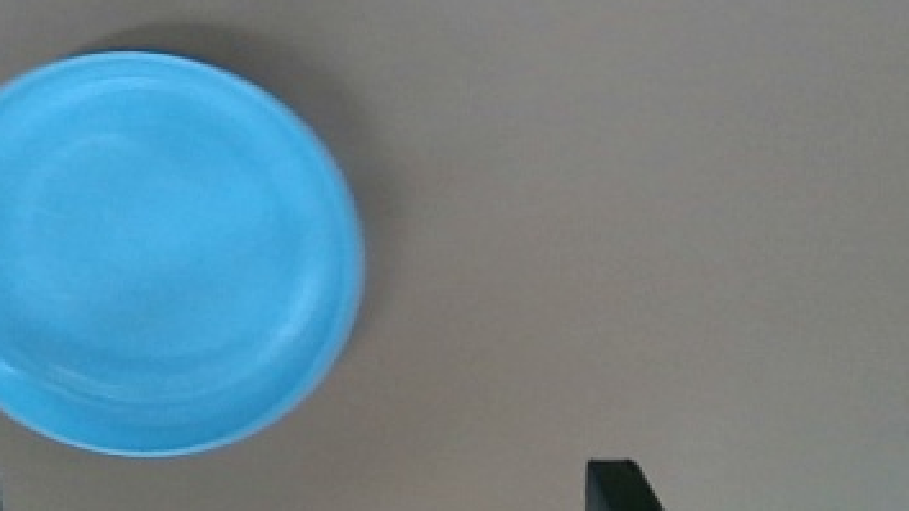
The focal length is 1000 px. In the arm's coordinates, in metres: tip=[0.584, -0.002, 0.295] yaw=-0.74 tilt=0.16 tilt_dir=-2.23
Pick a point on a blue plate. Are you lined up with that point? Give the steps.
Blue plate: pixel (142, 250)
Going straight down, the gripper lands at: (320, 74)
Gap right in the picture ≈ -0.085 m
Gap up in the picture ≈ -0.082 m
Picture right, in the arm's axes = (cos(yaw), sin(yaw)) = (cos(-0.74), sin(-0.74)) = (0.738, -0.674)
Picture up, in the arm's axes = (-sin(yaw), cos(yaw)) = (0.674, 0.738)
Move = gap right * picture right + gap up * picture up = -0.085 * (0.738, -0.674) + (-0.082) * (0.674, 0.738) = (-0.118, -0.003) m
Goal = tip + move = (0.584, -0.002) + (-0.118, -0.003) = (0.466, -0.005) m
Length of the move = sqrt((-0.118)^2 + (-0.003)^2) = 0.118 m
Lined up (within 0.02 m)? 0.118 >= 0.02, so no
